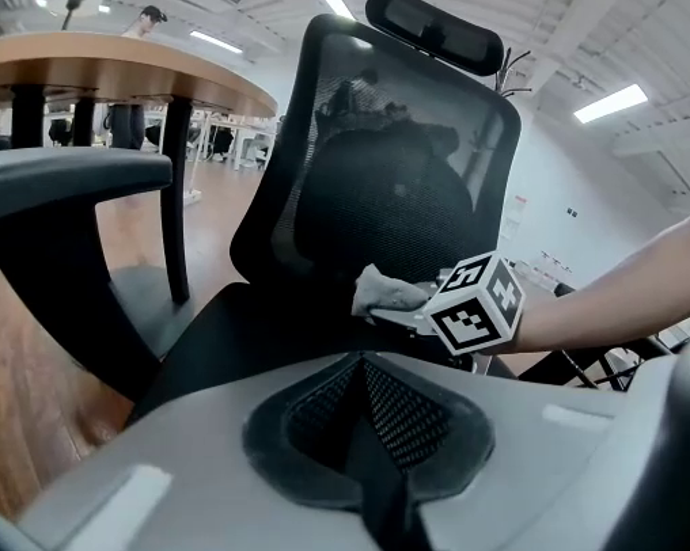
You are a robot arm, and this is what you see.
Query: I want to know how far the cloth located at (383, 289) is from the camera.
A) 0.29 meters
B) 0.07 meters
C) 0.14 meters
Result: A
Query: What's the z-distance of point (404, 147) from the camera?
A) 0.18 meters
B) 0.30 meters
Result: B
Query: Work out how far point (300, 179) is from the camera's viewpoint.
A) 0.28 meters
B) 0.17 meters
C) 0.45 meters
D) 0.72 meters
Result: A
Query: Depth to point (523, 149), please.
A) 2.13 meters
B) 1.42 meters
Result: A
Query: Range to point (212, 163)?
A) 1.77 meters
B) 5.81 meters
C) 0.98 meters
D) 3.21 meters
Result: D
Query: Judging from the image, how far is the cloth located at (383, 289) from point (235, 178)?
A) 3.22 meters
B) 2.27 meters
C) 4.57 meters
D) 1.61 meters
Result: A
